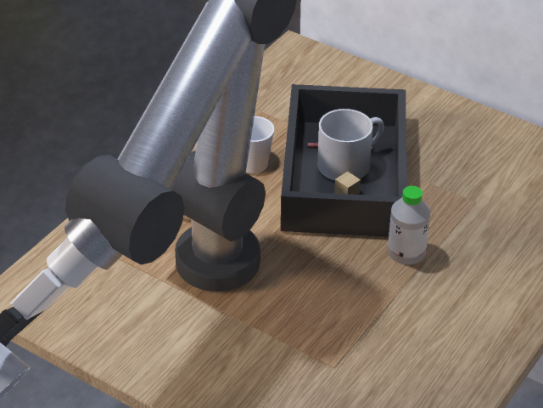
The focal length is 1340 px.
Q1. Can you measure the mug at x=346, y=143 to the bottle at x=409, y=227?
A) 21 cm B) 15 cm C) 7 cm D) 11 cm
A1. A

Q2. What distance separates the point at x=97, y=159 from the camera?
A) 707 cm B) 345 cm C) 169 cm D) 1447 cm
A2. C

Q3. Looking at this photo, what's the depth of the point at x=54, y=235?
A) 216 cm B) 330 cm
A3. A

